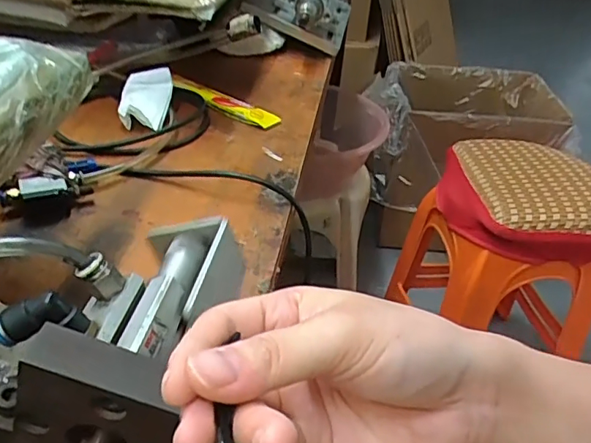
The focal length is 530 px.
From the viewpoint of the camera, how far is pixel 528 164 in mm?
1002

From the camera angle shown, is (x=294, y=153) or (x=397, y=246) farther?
(x=397, y=246)

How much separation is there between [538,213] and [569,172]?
181 millimetres

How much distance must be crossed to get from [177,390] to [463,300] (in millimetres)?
951

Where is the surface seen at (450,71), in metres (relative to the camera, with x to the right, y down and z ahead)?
(0.472, -0.459, 1.613)

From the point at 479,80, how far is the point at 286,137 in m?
1.241

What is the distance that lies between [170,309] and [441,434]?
13.0 cm

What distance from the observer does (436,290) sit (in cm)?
136.0

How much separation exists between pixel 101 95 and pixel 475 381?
1.932 ft

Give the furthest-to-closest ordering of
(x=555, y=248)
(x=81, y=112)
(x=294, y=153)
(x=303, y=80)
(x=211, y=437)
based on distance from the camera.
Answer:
(x=555, y=248) > (x=303, y=80) > (x=81, y=112) > (x=294, y=153) > (x=211, y=437)

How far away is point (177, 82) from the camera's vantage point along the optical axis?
2.145 feet

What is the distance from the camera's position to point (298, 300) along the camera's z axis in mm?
214

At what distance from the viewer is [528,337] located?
4.612 ft

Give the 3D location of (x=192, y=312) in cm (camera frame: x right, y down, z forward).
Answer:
(-4.9, 4.3, 24.8)

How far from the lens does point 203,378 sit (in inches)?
6.00

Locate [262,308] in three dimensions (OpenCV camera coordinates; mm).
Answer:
(-13, 34, 209)

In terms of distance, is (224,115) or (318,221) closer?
(224,115)

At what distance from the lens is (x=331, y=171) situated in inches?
37.32

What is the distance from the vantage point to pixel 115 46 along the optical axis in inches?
25.95

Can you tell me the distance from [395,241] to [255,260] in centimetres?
122.5

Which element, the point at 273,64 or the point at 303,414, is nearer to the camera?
the point at 303,414

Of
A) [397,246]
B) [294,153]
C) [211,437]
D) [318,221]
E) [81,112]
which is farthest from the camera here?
[397,246]

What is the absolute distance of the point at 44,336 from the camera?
0.664 feet
